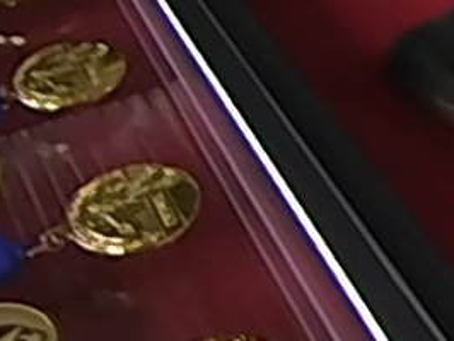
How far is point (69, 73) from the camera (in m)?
0.485
